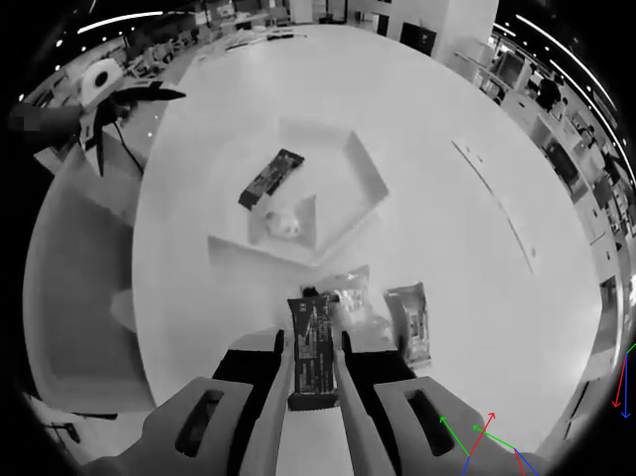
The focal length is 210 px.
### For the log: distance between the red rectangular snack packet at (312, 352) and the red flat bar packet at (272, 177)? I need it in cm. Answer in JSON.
{"value_cm": 19.5}

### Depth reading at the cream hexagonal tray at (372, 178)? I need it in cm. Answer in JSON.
{"value_cm": 23.4}

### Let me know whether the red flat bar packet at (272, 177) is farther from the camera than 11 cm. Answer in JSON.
{"value": true}

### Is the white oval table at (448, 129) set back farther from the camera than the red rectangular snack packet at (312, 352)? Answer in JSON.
{"value": true}

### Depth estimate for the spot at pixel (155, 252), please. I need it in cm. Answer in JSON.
{"value_cm": 21.9}

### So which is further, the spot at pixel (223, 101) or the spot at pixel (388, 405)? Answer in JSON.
{"value": "spot at pixel (223, 101)"}

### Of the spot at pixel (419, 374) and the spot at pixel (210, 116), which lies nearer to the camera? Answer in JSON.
{"value": "spot at pixel (419, 374)"}

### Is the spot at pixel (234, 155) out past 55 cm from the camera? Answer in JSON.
{"value": false}

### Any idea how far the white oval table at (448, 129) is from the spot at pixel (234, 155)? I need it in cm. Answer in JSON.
{"value_cm": 41.7}

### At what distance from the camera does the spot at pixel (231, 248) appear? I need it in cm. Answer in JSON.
{"value_cm": 22.2}

